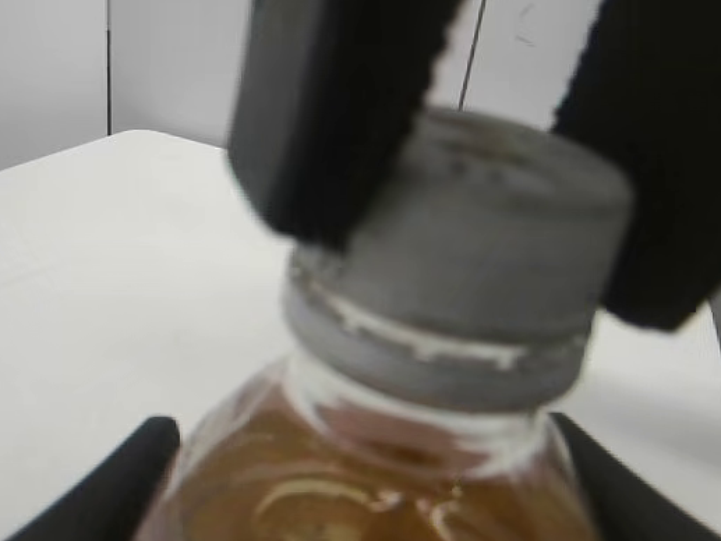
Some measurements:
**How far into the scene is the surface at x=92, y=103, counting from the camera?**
750 millimetres

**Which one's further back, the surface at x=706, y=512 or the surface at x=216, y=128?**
The surface at x=216, y=128

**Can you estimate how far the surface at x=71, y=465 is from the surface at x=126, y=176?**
370 millimetres

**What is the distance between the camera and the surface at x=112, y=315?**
409 millimetres

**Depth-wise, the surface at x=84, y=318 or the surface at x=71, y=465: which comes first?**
The surface at x=71, y=465

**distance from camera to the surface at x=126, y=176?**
615 millimetres

